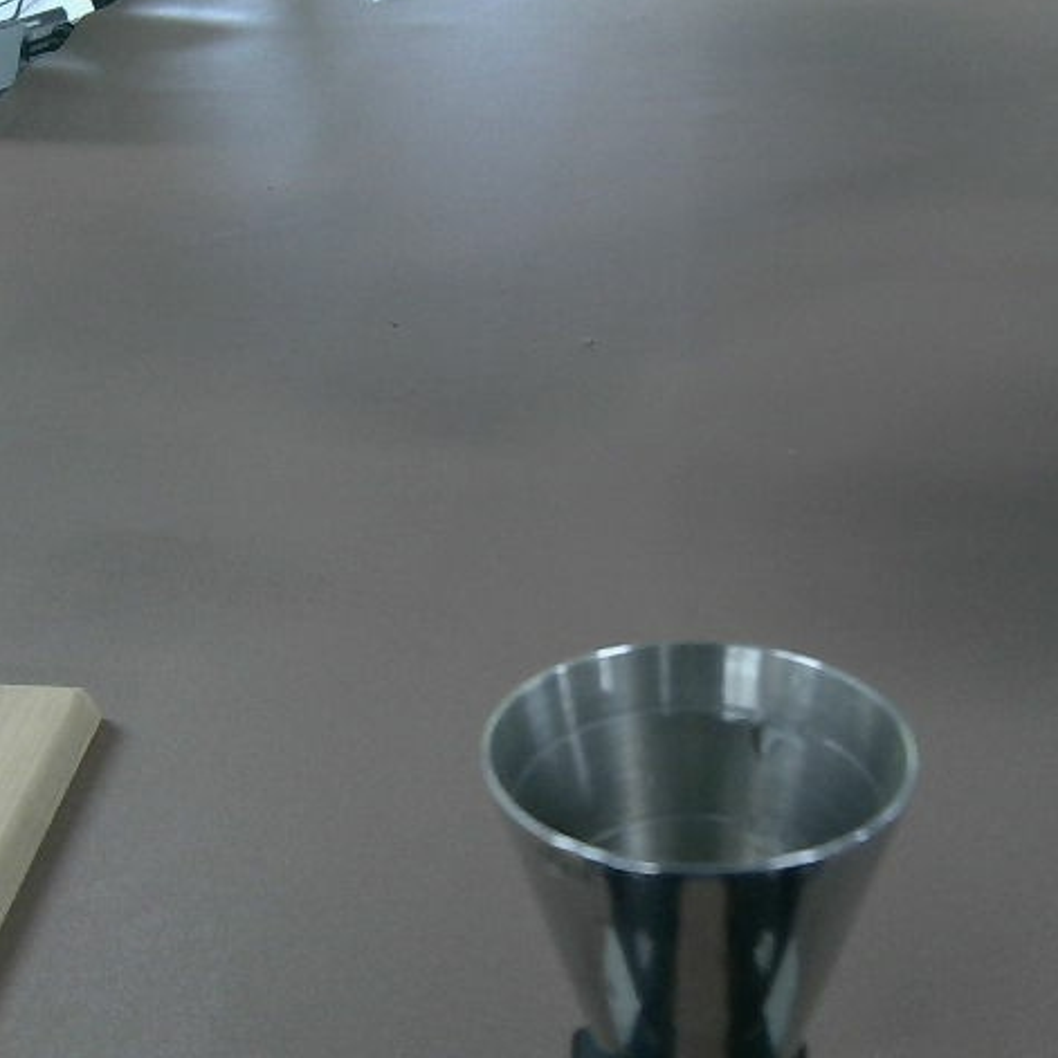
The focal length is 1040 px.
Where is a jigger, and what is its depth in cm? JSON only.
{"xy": [701, 798], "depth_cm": 14.6}
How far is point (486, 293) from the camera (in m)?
0.510
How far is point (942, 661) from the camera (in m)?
0.341
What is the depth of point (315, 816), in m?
0.312
